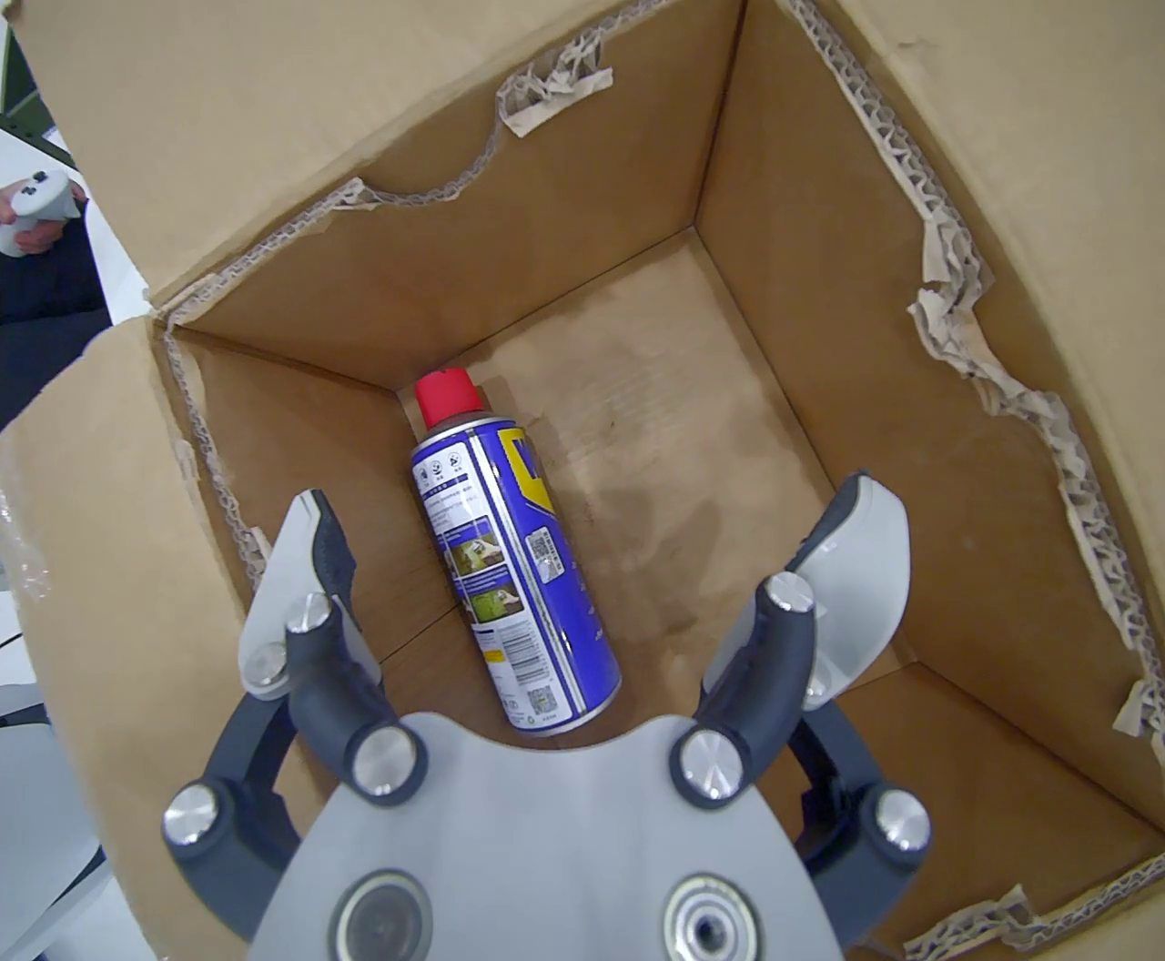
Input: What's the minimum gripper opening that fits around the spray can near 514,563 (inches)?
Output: ~2.4 in.
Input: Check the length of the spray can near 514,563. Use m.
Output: ~0.195 m.
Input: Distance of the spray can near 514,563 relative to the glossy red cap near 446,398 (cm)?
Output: ~9.6 cm.
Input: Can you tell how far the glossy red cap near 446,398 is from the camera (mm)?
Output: ~235 mm.
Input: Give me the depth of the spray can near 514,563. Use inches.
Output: ~8.3 in.
